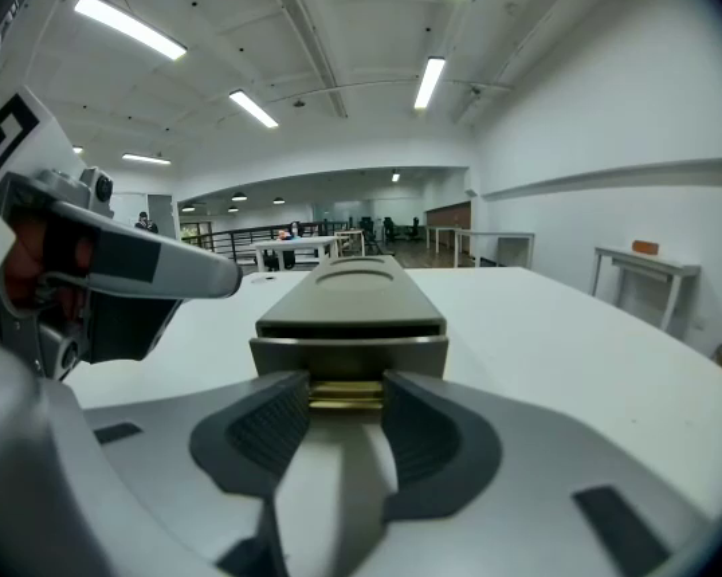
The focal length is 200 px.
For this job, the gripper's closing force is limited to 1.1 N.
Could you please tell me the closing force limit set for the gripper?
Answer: The closing force limit is 1.1 N.
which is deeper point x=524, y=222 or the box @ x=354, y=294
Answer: point x=524, y=222
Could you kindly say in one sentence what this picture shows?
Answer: It shows a wide-angle view of a gripper at the front of a greyish-olive box-like object on a white table in a spacious, brightly lit room.
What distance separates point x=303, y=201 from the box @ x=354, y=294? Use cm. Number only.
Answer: 548
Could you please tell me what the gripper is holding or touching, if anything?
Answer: A gold-coloured handle-like part
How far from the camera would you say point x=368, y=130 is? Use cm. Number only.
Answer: 357
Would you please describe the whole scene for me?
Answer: A gripper with dark ridged pads reaches over a white table towards a greyish-olive box-like object, with another grey gripper-like device at the left. Behind it is a large white room with bright ceiling strip lights, several more tables and a dark railing. An orange block-shaped item sits on a narrow table by the right wall.
